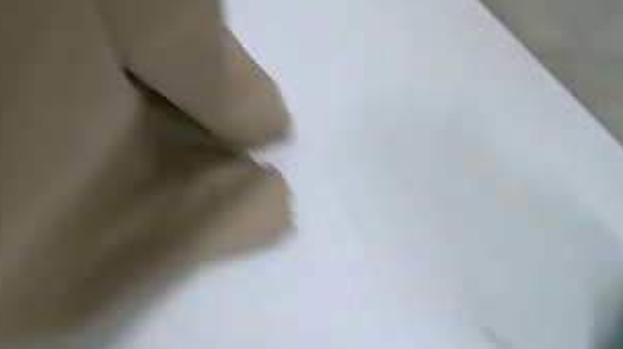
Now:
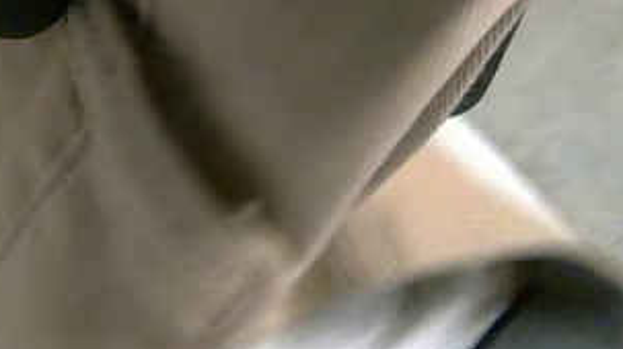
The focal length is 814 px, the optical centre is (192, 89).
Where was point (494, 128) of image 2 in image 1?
out of view
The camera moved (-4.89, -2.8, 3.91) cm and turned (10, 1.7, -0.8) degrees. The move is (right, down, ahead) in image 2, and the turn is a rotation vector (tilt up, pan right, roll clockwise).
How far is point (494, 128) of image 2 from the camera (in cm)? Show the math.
In image 1: out of view, so can't triangulate
Estimated depth: about 68.9 cm
